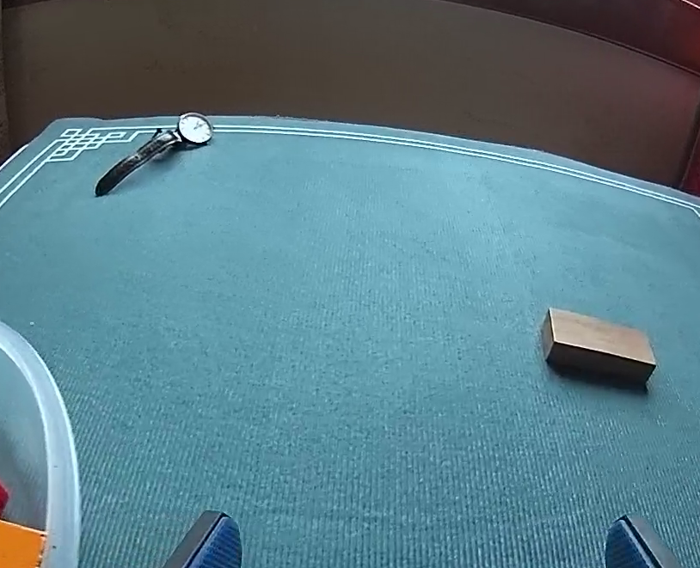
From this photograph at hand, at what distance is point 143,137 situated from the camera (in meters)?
0.431

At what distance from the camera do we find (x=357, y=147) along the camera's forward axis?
43.2 cm

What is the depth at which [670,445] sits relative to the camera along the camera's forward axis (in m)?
0.206

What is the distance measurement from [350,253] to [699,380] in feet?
0.699

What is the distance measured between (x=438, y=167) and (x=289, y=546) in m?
0.329

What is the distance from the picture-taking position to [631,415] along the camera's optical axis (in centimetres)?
21.9

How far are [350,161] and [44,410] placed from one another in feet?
0.997

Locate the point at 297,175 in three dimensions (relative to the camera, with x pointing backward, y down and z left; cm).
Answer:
(-37.6, -7.9, 3.9)

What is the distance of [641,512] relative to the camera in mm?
175

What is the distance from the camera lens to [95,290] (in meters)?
0.256

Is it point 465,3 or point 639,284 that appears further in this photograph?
point 465,3

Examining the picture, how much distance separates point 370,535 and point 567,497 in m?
0.081

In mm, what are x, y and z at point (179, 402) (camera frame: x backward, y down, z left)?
(-203, 46, 70)

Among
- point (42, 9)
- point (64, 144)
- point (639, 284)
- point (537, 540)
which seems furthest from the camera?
point (42, 9)

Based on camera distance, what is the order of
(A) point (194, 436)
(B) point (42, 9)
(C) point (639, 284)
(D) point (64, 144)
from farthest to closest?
(B) point (42, 9) > (D) point (64, 144) > (C) point (639, 284) > (A) point (194, 436)

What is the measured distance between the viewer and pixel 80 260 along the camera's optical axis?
276mm

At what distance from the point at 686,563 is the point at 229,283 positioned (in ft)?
0.818

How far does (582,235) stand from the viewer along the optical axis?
1.180ft

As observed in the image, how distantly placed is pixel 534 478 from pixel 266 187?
0.844 ft

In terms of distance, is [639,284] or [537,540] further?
[639,284]

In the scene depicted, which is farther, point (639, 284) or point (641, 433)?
point (639, 284)

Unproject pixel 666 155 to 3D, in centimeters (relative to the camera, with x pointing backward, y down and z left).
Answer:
(-72.8, -22.9, -49.7)

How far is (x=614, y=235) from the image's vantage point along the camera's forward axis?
370 millimetres
